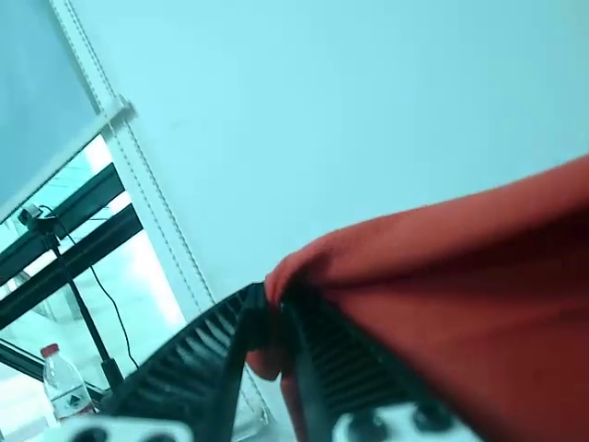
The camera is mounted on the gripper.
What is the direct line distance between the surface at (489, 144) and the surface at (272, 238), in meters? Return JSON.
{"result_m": 0.267}
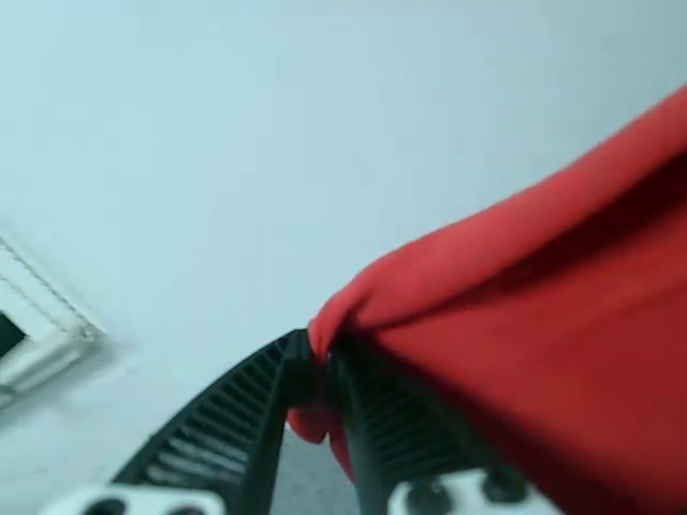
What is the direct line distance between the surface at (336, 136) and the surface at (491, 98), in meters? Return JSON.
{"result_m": 0.146}
